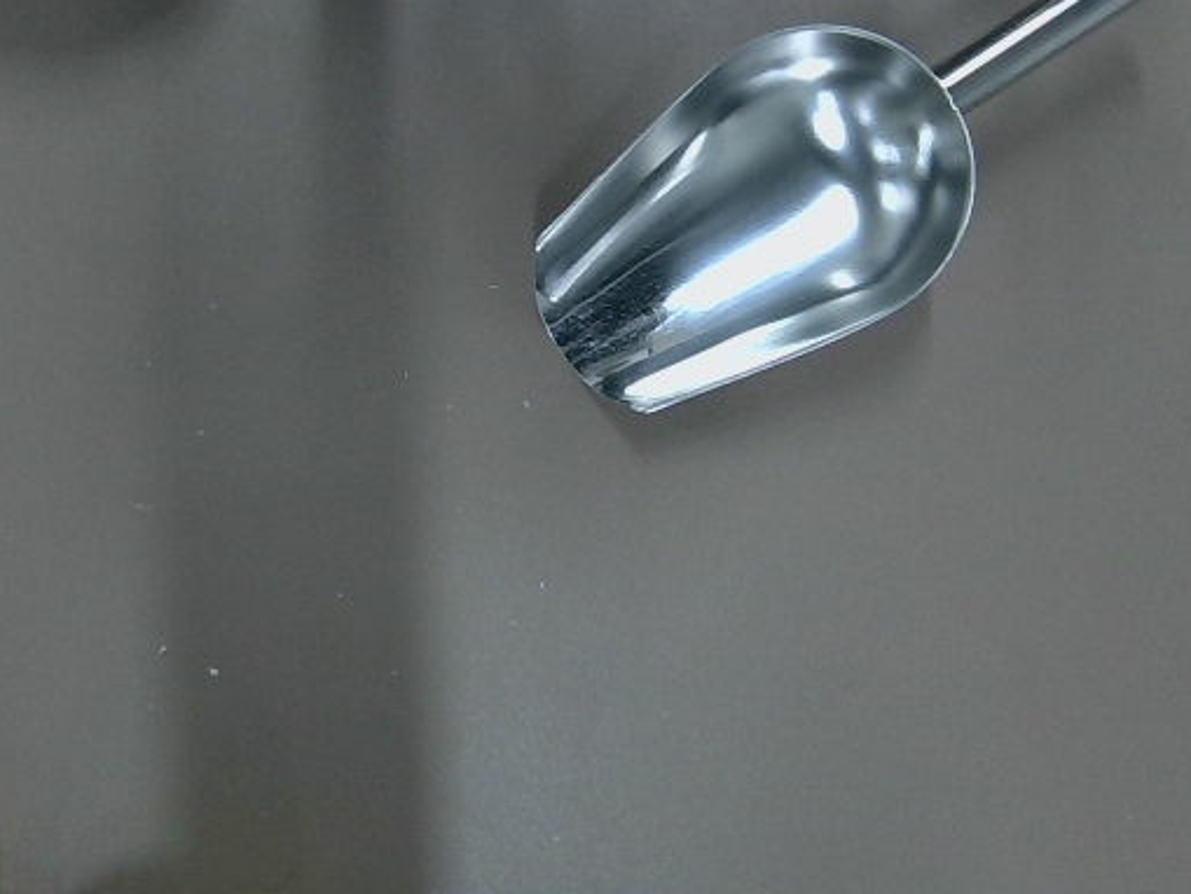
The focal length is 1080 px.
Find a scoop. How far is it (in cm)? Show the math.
Location: (766, 216)
Edge pixels: (809, 27), (958, 240)
Size in pixels = √((958 − 809)² + (240 − 27)²) = 260 px
Real size ≈ 8.4 cm
Depth = focal length × real size ÷ size in pixels = 1080 × 8.4 ÷ 260 = 34.9 cm
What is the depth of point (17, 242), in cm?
38.6
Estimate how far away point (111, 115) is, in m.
0.388
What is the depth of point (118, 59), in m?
0.389
